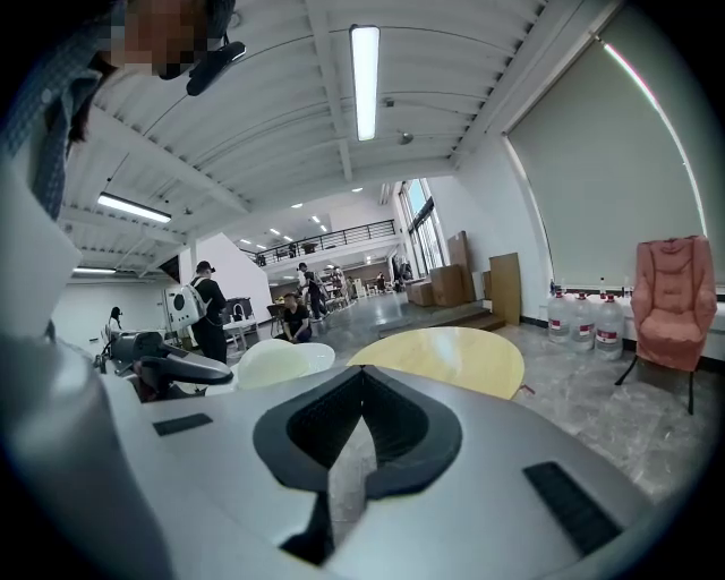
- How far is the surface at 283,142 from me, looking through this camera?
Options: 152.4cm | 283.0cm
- 152.4cm
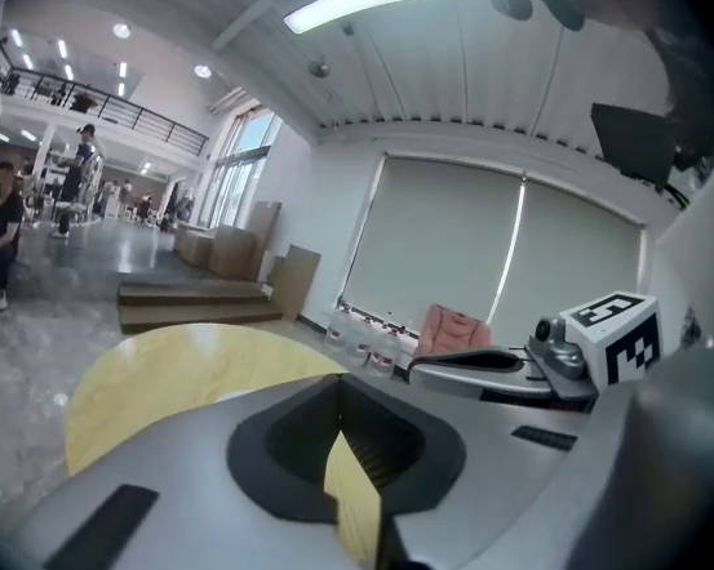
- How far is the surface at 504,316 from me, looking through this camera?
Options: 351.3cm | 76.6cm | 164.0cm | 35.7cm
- 164.0cm
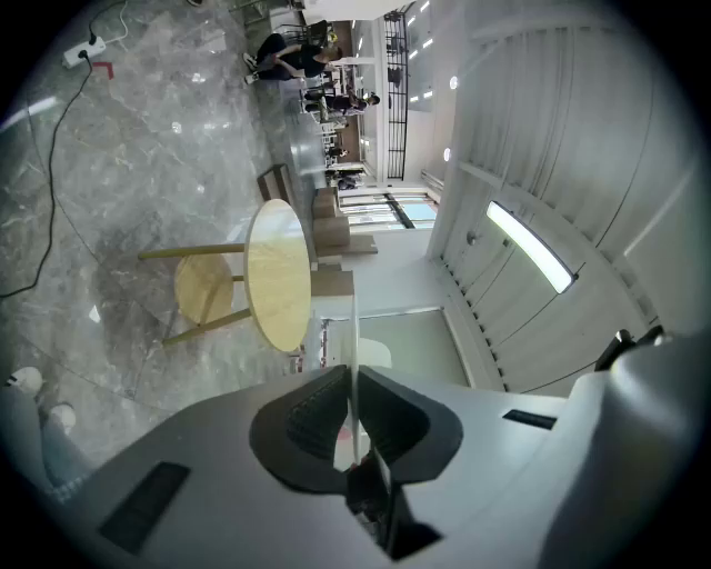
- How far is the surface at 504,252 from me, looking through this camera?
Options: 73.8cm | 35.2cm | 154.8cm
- 154.8cm
